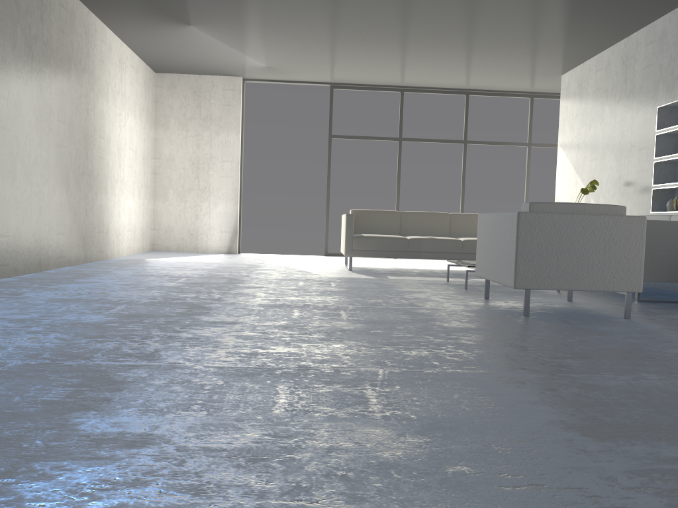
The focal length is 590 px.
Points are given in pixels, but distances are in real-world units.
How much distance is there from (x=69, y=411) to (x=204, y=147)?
23.5ft

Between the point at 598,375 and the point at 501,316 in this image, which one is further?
the point at 501,316

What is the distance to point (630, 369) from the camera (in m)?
2.13

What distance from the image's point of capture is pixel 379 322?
2.96m

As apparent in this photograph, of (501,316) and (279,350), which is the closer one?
(279,350)

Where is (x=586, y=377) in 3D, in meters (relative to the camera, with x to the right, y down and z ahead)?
(0.84, 0.42, 1.99)

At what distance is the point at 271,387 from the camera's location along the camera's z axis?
1744 millimetres

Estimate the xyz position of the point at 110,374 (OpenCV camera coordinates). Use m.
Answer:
(-0.71, 0.37, 1.82)

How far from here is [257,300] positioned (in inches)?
142

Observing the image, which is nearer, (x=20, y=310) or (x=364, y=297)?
(x=20, y=310)

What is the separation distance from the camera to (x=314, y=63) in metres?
7.44

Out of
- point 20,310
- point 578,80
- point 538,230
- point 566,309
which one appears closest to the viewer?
point 20,310

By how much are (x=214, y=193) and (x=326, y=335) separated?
6.12 m

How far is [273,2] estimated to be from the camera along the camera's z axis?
17.8 feet

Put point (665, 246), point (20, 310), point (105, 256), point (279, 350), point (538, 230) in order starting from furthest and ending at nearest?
1. point (105, 256)
2. point (665, 246)
3. point (538, 230)
4. point (20, 310)
5. point (279, 350)

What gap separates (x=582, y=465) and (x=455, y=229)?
5578 mm

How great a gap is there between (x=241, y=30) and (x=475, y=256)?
3435mm

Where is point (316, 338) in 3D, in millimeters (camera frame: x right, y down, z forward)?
(-94, 361, 2488)

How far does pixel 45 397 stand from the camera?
158cm

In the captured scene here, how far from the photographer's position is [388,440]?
1.35m

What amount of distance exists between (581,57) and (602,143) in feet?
3.63

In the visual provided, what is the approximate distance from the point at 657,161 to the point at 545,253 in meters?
2.89

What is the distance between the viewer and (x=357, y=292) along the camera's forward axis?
425 centimetres
